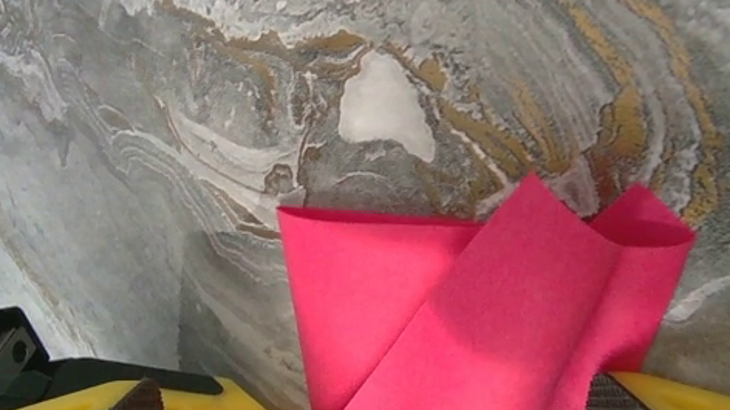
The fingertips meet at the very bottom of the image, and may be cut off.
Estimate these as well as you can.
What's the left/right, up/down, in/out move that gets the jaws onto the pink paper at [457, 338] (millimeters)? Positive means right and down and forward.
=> 13, -10, 4
